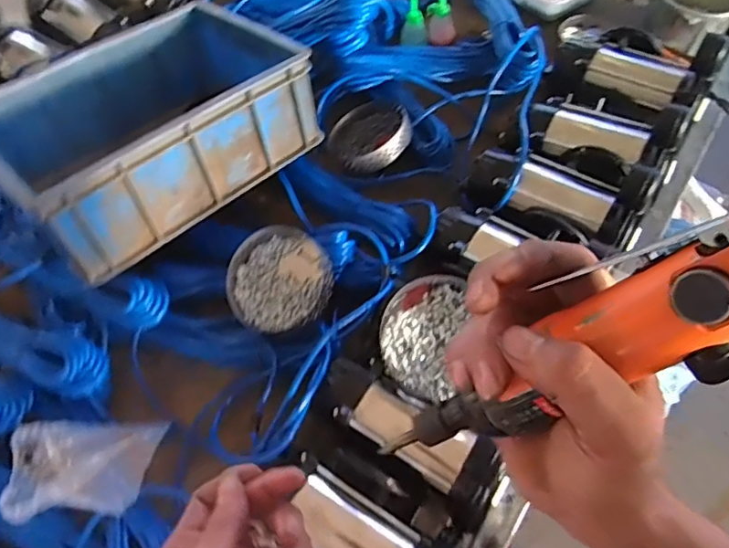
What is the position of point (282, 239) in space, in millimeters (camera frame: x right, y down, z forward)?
(-112, -47, 764)

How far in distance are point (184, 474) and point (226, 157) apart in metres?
0.414

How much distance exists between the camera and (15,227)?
0.804 m

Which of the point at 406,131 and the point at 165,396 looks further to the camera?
the point at 406,131

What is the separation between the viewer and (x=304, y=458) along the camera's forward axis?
2.028 feet

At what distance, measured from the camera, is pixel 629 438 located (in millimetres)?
204

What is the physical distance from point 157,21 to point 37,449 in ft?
2.184

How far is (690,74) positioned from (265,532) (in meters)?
0.864

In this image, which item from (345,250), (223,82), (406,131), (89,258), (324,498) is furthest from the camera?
(223,82)

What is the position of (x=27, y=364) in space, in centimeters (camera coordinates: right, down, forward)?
(-41.7, 11.2, 69.7)

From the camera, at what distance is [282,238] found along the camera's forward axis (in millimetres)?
764

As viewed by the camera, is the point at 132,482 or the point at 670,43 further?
the point at 670,43

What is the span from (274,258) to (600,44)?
0.654 m

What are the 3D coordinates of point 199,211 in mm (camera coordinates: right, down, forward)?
(-226, -86, 766)

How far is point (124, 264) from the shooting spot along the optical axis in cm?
72.1

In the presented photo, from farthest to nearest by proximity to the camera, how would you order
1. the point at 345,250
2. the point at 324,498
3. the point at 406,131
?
the point at 406,131 > the point at 345,250 > the point at 324,498

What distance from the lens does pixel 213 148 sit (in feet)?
2.402

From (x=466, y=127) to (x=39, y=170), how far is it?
2.180 ft

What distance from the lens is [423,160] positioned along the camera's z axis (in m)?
0.891

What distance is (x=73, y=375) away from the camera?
0.680 metres

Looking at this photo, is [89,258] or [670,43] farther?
[670,43]

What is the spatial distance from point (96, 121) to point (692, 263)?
910mm

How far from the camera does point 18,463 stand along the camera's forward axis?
63.3cm
